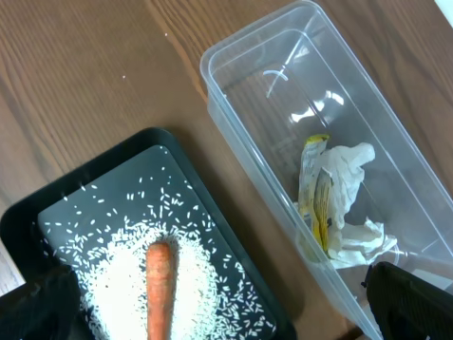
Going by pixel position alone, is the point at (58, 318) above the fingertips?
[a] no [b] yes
[a]

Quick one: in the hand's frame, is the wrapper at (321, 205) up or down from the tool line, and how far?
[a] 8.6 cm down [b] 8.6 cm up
[a]

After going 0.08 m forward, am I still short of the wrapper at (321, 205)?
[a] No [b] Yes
[b]

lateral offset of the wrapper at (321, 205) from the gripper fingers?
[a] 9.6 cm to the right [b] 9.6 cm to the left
[a]

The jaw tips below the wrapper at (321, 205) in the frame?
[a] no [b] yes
[b]

